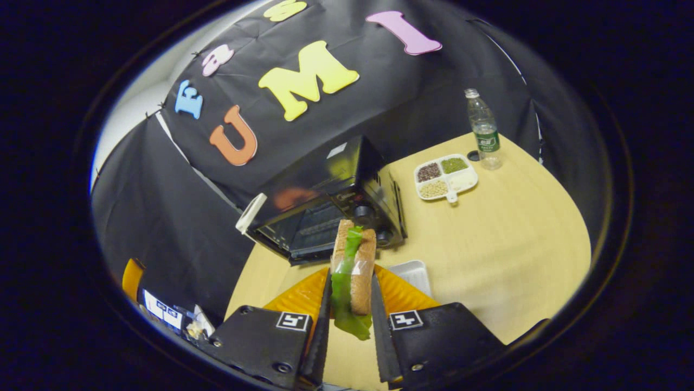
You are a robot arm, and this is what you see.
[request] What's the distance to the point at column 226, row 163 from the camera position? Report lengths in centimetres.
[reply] 77.9 centimeters
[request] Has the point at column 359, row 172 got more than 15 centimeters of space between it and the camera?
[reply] yes
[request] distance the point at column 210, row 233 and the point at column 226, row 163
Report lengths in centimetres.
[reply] 46.0 centimeters
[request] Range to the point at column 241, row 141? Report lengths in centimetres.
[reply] 67.7 centimeters
